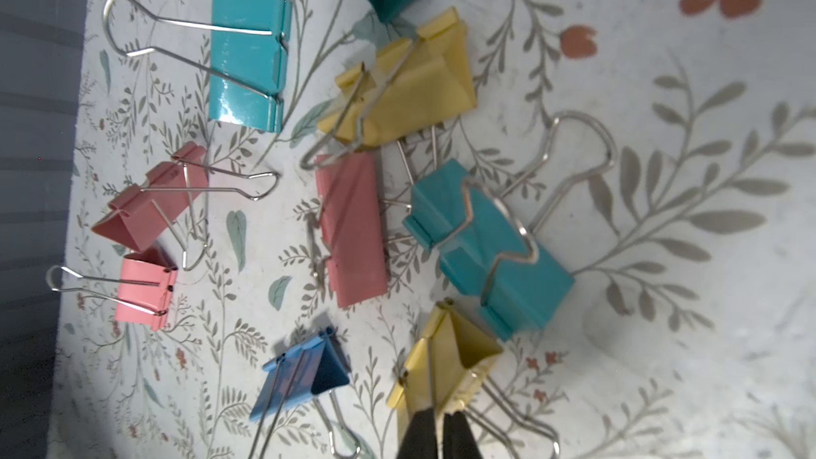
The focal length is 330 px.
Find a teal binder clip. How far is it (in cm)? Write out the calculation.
Pixel: (462, 219)
Endpoints: (449, 280), (615, 145)
Apparent size = √((615 - 449)² + (280 - 145)²) = 214 px
Actual size ≈ 6.0 cm
Distance from the camera = focal length · actual size / apparent size = 330 · 6.0 / 214 = 9.3 cm
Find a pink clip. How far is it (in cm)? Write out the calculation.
Pixel: (346, 182)
Endpoints: (322, 233), (381, 227)
Apparent size = √((381 - 322)² + (233 - 227)²) = 59 px
Actual size ≈ 2.1 cm
Distance from the camera = focal length · actual size / apparent size = 330 · 2.1 / 59 = 11.7 cm
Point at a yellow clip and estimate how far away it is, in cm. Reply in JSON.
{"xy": [428, 94], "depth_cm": 9.8}
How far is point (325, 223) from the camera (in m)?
0.118
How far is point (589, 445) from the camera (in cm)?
10.4
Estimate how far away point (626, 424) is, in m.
0.098
